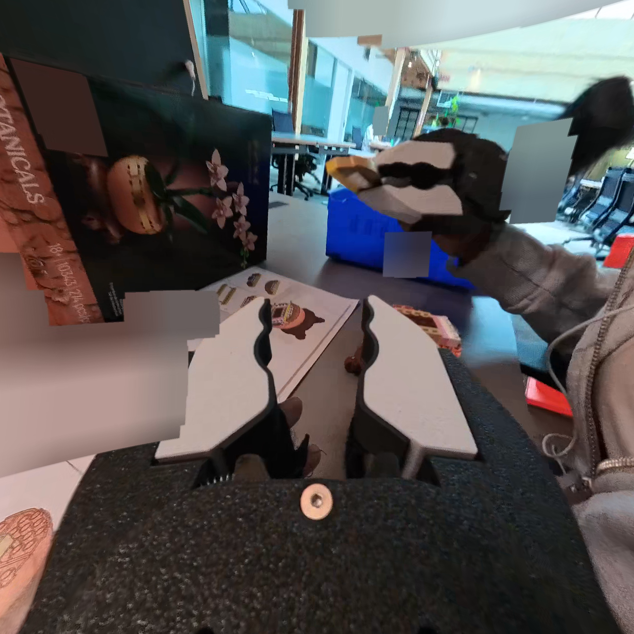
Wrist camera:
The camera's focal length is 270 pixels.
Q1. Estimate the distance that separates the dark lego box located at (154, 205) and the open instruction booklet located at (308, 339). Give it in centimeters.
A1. My estimate is 19.2 centimeters.

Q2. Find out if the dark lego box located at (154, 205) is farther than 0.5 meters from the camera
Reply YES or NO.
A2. NO.

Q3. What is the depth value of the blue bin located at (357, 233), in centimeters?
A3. The depth is 42.5 centimeters.

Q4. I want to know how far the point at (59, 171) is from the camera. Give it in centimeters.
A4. Close to 18.2 centimeters.

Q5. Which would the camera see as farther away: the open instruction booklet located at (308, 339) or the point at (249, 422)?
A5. The open instruction booklet located at (308, 339) lies farther out.

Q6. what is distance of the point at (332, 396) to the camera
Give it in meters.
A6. I'd say 0.225 meters.

